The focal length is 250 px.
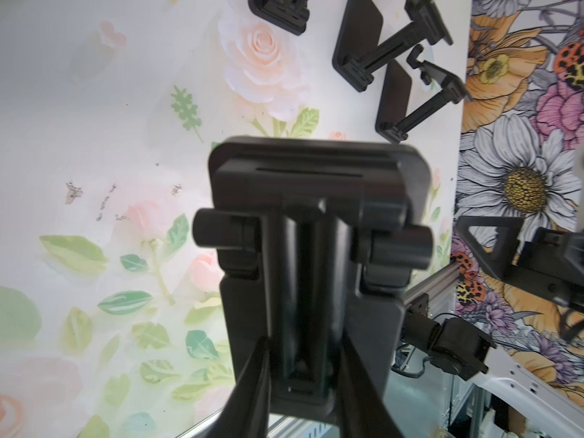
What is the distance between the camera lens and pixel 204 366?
0.914 feet

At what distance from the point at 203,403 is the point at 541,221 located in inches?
30.30

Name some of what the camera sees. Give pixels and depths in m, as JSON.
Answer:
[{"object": "phone stand", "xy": [315, 234], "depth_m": 0.069}]

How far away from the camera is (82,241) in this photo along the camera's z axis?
20.4cm

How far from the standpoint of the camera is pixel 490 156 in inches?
23.88

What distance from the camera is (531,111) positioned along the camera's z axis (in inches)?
20.86

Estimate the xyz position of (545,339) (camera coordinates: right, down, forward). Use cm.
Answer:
(63.8, 28.4, 58.8)

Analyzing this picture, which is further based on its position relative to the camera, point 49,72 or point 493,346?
point 493,346

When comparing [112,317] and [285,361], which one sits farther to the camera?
[112,317]

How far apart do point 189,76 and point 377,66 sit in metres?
0.235

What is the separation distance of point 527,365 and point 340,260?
90.1 centimetres

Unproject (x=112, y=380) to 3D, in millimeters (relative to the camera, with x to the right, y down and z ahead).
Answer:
(-157, 133, 230)

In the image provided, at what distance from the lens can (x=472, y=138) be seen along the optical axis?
0.631 metres

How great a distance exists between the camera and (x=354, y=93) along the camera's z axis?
1.178 ft

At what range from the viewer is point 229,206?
0.071m

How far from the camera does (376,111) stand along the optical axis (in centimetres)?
39.3

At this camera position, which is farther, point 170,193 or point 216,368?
point 216,368

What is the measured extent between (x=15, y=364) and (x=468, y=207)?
85.8cm
